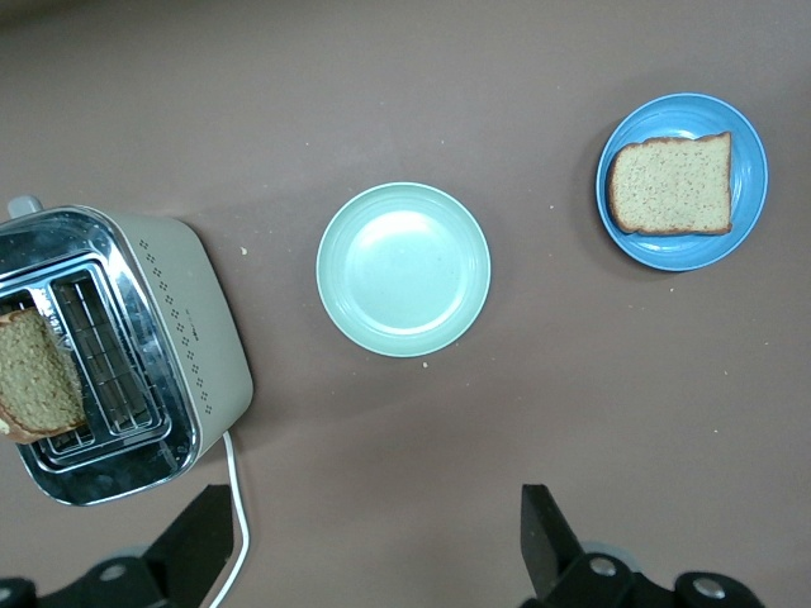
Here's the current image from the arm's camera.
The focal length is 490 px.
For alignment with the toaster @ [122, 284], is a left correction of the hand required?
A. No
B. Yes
B
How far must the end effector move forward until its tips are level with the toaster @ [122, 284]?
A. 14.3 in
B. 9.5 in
B
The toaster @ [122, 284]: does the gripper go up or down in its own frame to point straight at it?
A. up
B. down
A
